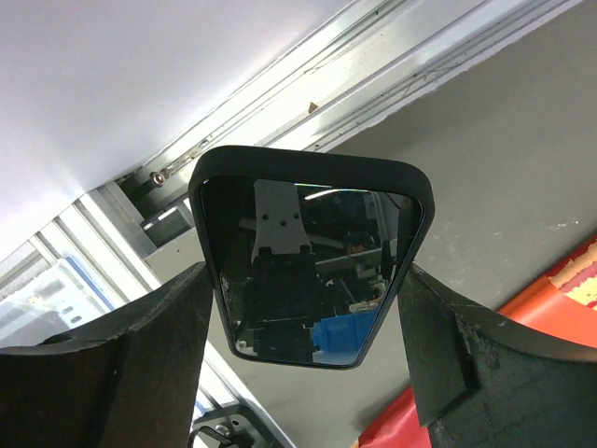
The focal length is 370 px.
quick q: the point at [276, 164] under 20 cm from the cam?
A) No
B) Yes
B
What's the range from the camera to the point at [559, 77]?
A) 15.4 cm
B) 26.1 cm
A
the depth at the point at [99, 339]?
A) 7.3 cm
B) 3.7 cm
A
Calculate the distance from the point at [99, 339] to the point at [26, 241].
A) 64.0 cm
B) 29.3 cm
B
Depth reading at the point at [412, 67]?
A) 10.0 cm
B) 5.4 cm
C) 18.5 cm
C
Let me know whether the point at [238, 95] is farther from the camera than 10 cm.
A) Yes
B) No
A
